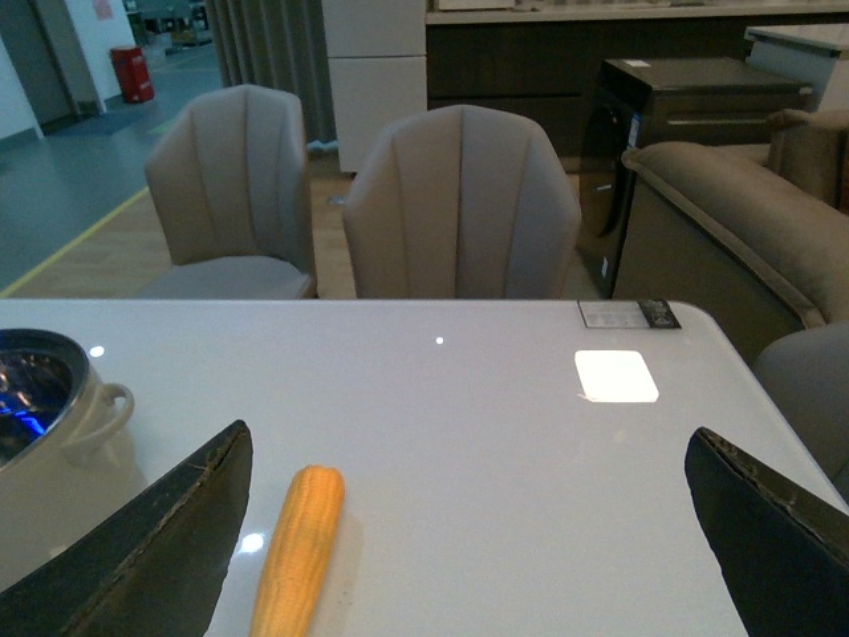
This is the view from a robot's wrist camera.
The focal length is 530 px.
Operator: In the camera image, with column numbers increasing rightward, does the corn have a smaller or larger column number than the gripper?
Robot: Smaller
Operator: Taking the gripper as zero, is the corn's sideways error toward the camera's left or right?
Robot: Left
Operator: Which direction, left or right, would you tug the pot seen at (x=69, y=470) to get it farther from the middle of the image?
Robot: Left
